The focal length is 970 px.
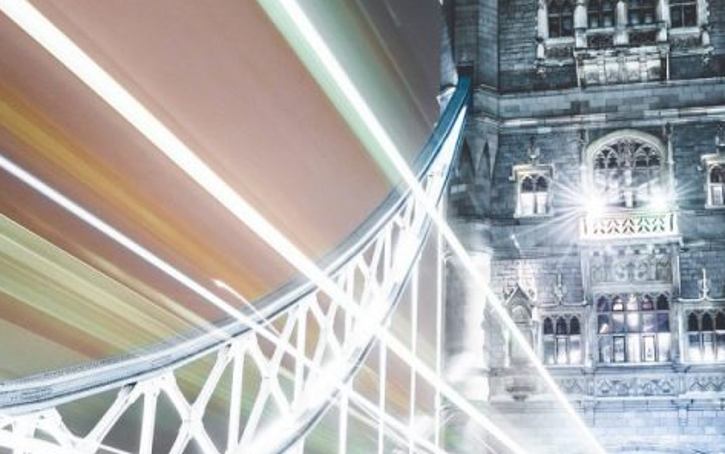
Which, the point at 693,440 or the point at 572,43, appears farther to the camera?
the point at 572,43

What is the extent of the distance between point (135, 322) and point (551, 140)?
14.3 metres

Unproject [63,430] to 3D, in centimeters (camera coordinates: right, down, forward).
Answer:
(-379, 258, 1234)

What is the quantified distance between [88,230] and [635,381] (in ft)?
49.5

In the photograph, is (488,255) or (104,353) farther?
(488,255)

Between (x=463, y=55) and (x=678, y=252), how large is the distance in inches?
342

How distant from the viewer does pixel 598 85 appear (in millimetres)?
28846

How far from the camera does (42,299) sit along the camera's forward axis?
1743 cm

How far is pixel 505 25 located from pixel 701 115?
6.68m

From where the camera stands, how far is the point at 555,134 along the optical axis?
28762 millimetres

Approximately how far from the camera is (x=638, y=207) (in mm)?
27258

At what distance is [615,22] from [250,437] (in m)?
19.0

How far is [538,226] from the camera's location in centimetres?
2776

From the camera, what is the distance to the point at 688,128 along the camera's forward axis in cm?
2793

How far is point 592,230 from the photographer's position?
27293 mm

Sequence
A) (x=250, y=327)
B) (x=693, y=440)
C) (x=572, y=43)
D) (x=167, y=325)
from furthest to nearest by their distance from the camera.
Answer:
(x=572, y=43) → (x=693, y=440) → (x=167, y=325) → (x=250, y=327)

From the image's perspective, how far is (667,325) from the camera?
86.7 ft

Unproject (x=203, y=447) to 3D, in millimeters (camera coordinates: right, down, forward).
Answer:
(-2375, 3283, 14483)

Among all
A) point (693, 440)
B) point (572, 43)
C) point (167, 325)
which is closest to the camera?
point (167, 325)

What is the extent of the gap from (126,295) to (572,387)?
12.1 metres

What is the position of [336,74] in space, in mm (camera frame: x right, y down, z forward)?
(-510, -3024, 19123)

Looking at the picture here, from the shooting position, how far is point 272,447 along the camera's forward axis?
18.5m

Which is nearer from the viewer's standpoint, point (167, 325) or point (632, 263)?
point (167, 325)
